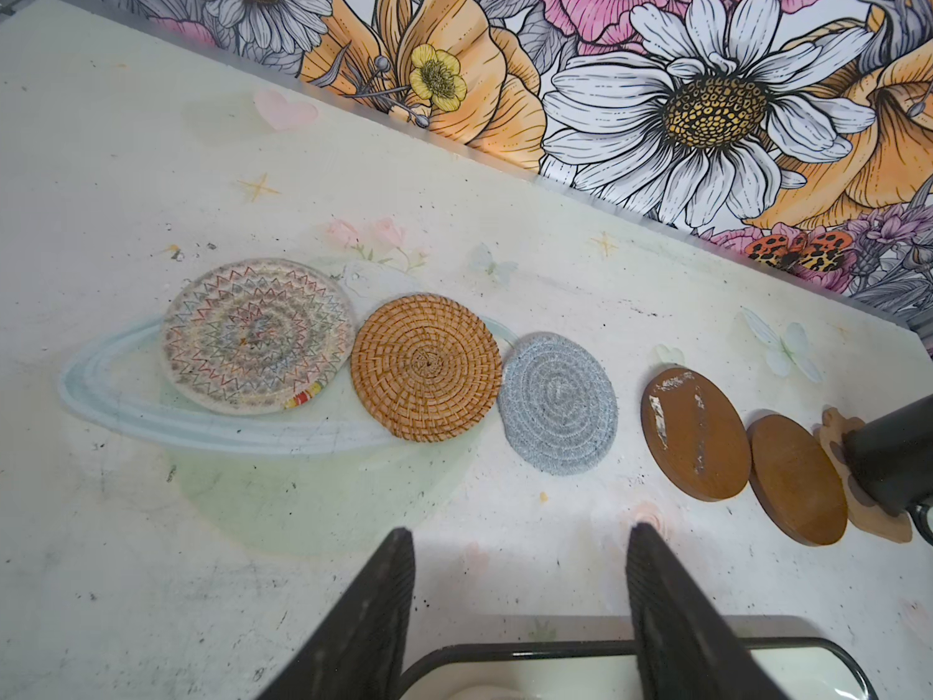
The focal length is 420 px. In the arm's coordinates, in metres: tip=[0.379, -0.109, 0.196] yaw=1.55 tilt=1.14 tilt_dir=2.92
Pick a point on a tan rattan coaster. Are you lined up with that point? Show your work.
Tan rattan coaster: at (424, 353)
Where the gripper would land if lowered straight down: (391, 610)
Offset right in the image ≈ -0.003 m
Offset up in the image ≈ 0.146 m
Image right, in the arm's axes = (cos(yaw), sin(yaw)) = (cos(1.55), sin(1.55)) = (0.021, 1.000)
Image up, in the arm's axes = (-sin(yaw), cos(yaw)) = (-1.000, 0.021)
Move = offset right × image right + offset up × image up = -0.003 × (0.021, 1.000) + 0.146 × (-1.000, 0.021) = (-0.146, 0.000) m
Target = tip + move = (0.379, -0.109) + (-0.146, 0.000) = (0.233, -0.109) m
Length of the move = √((-0.146)² + 0.000²) = 0.146 m
Lined up (within 0.02 m)? 0.146 ≥ 0.02, so no
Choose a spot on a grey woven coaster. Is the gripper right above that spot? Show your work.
Grey woven coaster: at (557, 402)
Where the gripper would land if lowered straight down: (391, 610)
Offset right in the image ≈ 0.104 m
Offset up in the image ≈ 0.128 m
Image right, in the arm's axes = (cos(yaw), sin(yaw)) = (cos(1.55), sin(1.55)) = (0.021, 1.000)
Image up, in the arm's axes = (-sin(yaw), cos(yaw)) = (-1.000, 0.021)
Move = offset right × image right + offset up × image up = 0.104 × (0.021, 1.000) + 0.128 × (-1.000, 0.021) = (-0.126, 0.107) m
Target = tip + move = (0.379, -0.109) + (-0.126, 0.107) = (0.253, -0.002) m
Length of the move = √((-0.126)² + 0.107²) = 0.165 m
Lined up (within 0.02 m)? 0.165 ≥ 0.02, so no
